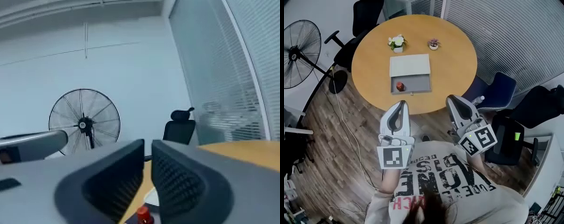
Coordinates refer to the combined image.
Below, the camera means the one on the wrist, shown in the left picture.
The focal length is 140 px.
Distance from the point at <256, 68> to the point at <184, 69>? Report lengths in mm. 1122 mm
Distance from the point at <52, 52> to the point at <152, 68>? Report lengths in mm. 1650 mm
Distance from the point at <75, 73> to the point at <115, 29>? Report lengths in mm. 929 mm
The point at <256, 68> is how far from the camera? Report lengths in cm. 69.5 cm
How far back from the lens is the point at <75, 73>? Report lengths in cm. 198.3 cm
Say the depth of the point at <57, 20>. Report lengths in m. 1.986 m
